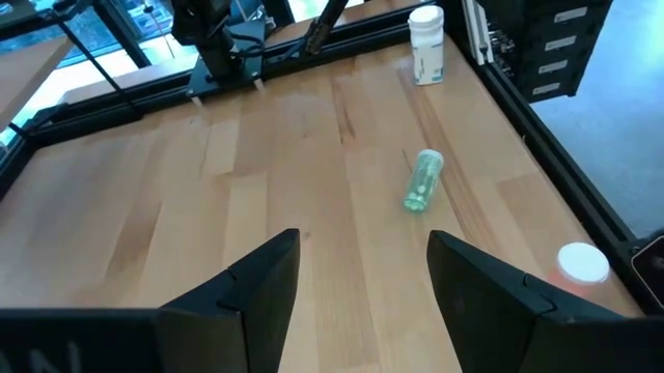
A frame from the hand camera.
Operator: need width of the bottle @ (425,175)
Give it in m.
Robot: 0.025
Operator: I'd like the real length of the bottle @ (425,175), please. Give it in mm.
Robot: 66
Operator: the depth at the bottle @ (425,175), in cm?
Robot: 32.8
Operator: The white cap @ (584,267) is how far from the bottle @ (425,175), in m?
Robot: 0.153
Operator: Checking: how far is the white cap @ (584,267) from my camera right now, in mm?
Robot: 203
